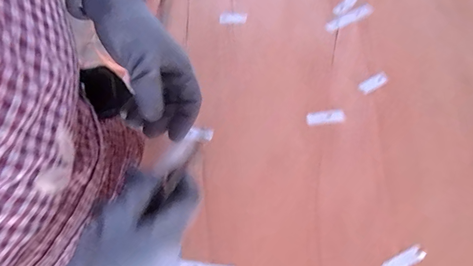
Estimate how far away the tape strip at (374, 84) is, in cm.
44.1
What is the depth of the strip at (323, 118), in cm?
42.7
